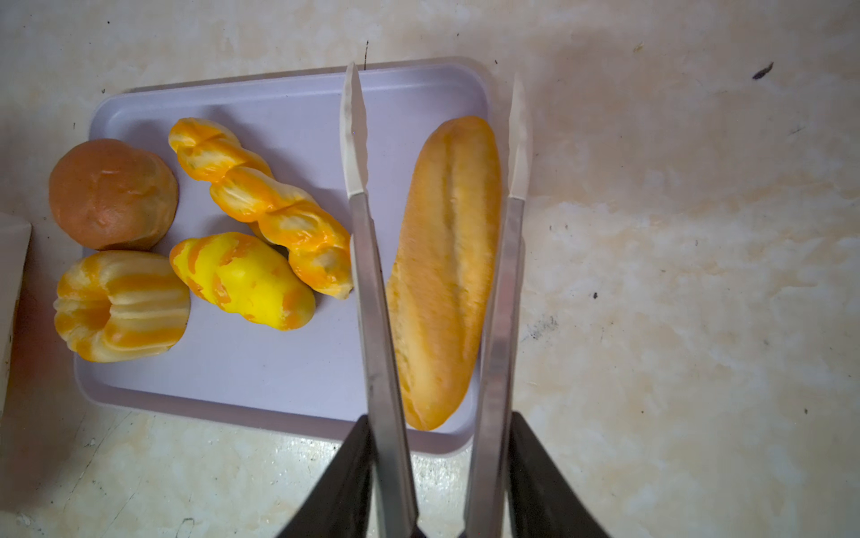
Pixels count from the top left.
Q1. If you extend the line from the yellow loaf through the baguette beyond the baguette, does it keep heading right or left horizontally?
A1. Right.

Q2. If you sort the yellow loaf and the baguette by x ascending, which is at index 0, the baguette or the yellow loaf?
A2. The yellow loaf.

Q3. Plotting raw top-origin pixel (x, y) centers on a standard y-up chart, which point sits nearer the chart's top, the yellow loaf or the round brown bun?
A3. The yellow loaf.

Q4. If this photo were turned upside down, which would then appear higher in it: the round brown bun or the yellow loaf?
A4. The yellow loaf.

